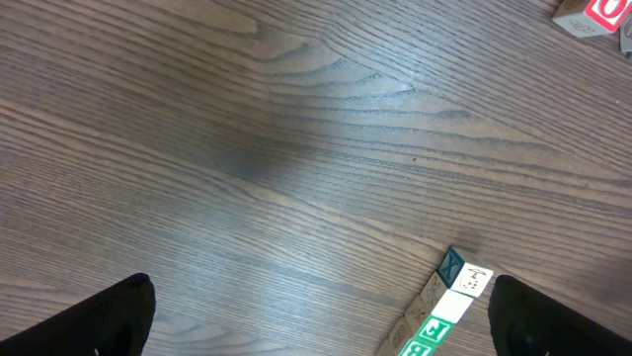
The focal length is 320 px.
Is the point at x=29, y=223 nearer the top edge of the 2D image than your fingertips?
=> yes
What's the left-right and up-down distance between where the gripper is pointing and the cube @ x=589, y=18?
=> 19.3 centimetres right, then 7.5 centimetres up
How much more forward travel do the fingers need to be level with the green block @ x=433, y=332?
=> 13.8 centimetres
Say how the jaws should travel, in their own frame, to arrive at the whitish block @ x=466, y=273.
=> 13.3 centimetres right, then 12.8 centimetres down, then 14.8 centimetres forward
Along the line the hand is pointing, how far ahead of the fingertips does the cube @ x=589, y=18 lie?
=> 18.2 centimetres
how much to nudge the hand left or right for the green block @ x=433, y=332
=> 11.0 centimetres right
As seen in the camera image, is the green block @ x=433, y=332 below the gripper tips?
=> yes
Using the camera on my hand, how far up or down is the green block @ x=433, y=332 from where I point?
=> 19.2 centimetres down
